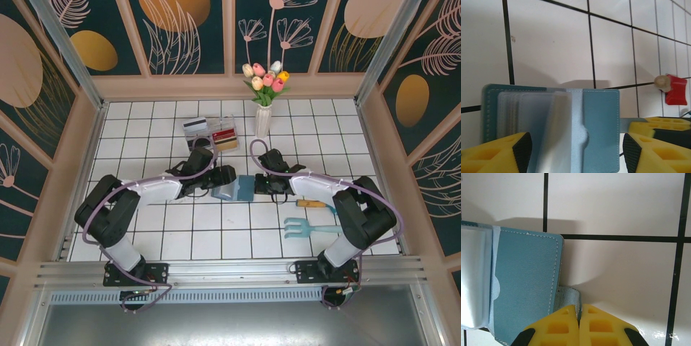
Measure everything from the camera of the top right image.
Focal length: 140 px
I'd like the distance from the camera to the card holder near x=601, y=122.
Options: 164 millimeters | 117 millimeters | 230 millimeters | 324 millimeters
164 millimeters
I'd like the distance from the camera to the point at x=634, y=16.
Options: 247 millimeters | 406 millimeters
247 millimeters
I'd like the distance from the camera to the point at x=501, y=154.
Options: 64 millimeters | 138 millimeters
64 millimeters
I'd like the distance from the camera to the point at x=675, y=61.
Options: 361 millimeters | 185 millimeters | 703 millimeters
361 millimeters
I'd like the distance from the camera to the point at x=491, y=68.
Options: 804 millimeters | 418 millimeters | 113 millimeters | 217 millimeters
113 millimeters
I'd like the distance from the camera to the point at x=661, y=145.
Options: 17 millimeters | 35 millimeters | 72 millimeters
72 millimeters
